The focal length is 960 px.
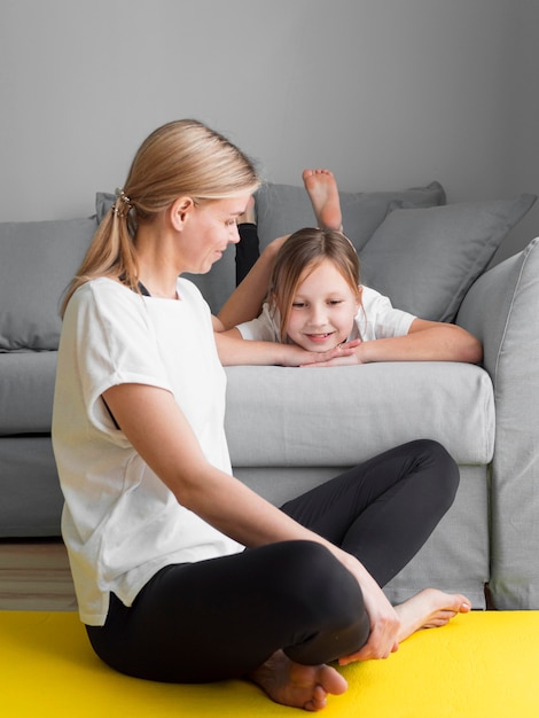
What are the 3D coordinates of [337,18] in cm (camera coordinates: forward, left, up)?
(335, -24, 119)

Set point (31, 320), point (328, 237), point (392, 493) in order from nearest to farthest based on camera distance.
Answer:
point (392, 493)
point (328, 237)
point (31, 320)

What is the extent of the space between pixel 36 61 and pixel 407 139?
1388 millimetres

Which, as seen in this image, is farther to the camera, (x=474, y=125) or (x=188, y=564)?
(x=474, y=125)

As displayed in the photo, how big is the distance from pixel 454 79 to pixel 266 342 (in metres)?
1.70

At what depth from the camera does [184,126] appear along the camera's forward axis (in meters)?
1.44

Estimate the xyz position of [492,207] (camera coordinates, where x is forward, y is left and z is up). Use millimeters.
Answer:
(2654, -617, 420)

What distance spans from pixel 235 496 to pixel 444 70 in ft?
8.12

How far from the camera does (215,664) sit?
1.32 metres

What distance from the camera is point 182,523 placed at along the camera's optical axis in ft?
4.55

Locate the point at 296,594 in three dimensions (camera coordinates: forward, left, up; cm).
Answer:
(117, -3, -29)

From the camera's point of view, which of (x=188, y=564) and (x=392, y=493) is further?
(x=392, y=493)

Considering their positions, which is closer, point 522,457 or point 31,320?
point 522,457

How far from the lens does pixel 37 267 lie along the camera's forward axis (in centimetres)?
307

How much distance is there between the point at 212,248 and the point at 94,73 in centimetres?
227

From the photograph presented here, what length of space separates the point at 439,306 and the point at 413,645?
3.73ft

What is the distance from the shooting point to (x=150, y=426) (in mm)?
1267

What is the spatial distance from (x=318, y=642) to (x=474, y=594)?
0.66 meters

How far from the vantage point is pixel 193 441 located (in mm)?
1269

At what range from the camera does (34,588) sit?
204 centimetres

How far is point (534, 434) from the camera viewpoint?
1.77 meters

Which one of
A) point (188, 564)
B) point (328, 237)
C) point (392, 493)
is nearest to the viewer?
point (188, 564)

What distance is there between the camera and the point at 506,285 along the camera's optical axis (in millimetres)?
1900
